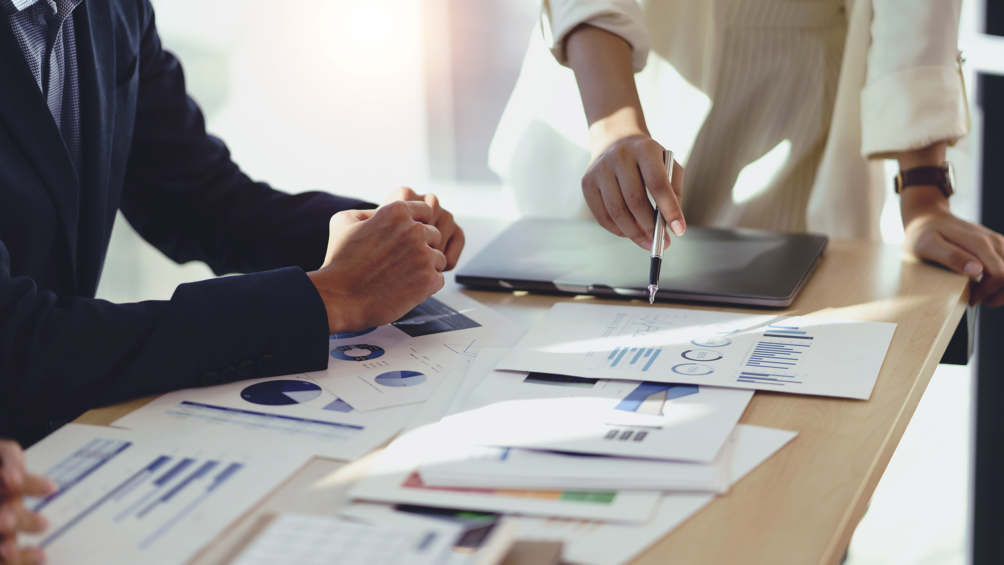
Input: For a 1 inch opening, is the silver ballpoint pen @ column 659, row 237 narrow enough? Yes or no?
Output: Yes
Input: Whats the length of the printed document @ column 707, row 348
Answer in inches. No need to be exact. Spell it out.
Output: Eleven inches
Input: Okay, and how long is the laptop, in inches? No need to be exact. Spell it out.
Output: Thirteen inches
